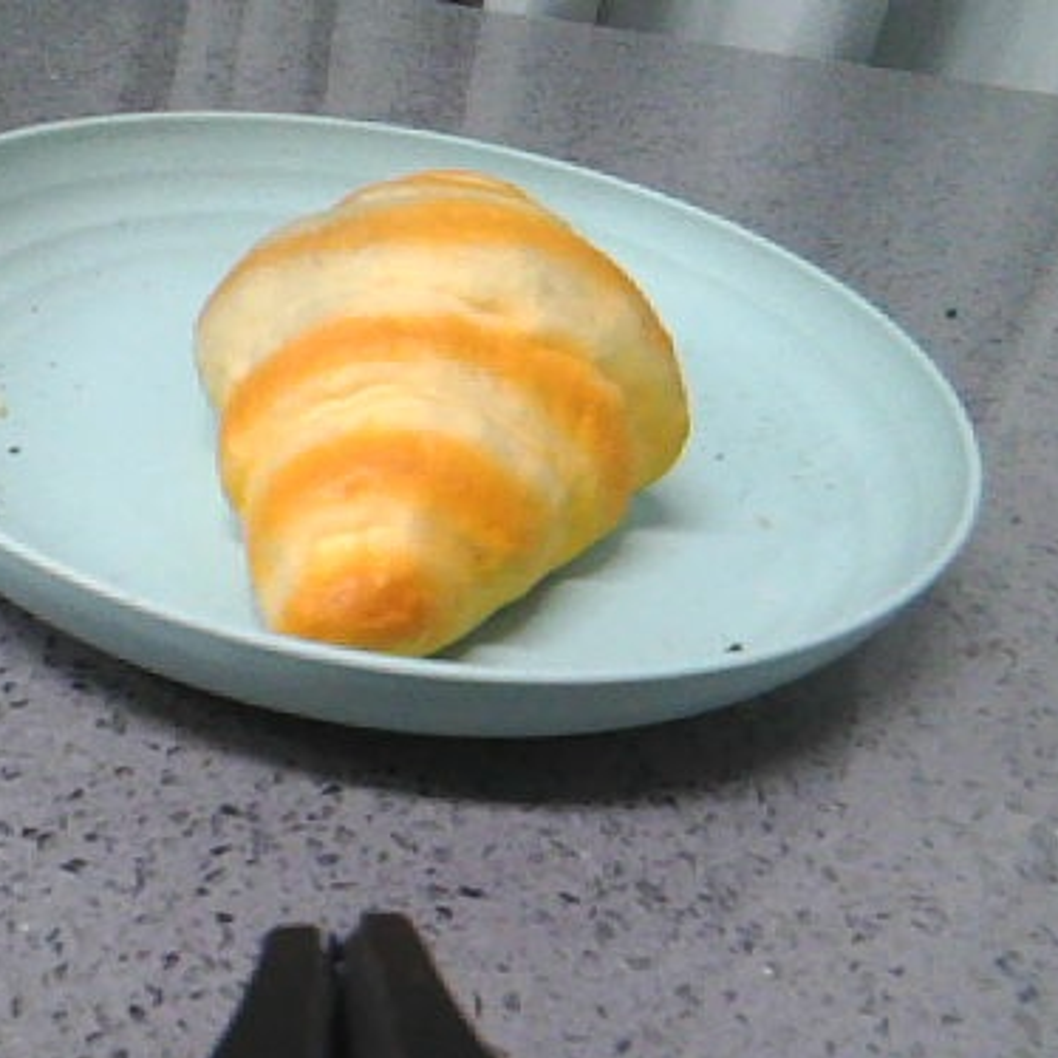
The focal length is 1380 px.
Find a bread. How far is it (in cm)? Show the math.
Pixel: (428, 397)
Edge pixels: (231, 504), (646, 296)
Size in the image = sqrt((646 - 231)^2 + (504 - 296)^2) = 464 px
Real size: about 7.7 cm
Depth = focal length * real size / size in the image = 1380 * 7.7 / 464 = 22.9 cm
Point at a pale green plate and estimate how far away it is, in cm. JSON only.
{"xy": [4, 340], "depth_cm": 26.6}
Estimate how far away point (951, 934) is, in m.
0.19
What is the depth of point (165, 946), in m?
0.17
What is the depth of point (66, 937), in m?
0.17
